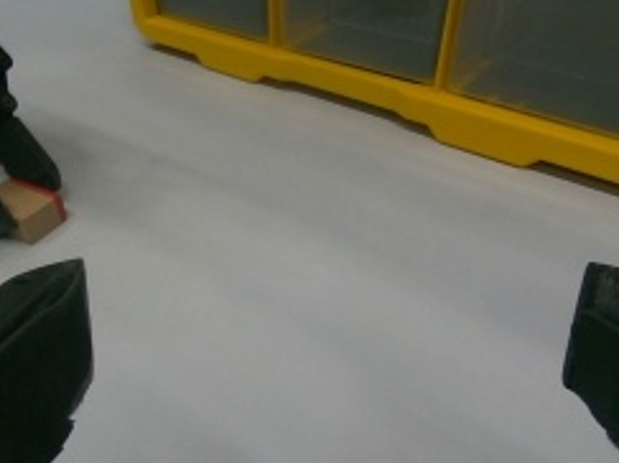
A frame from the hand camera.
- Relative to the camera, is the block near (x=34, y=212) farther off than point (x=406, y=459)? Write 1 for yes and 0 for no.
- 1
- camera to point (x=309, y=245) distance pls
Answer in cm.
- Maybe 25.5cm.
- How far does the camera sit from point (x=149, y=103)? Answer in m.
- Close to 0.375m.
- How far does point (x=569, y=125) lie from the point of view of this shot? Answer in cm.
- Looks like 29.2cm.
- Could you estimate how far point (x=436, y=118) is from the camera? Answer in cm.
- Around 32.4cm.
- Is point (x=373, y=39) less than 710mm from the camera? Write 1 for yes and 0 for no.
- 1
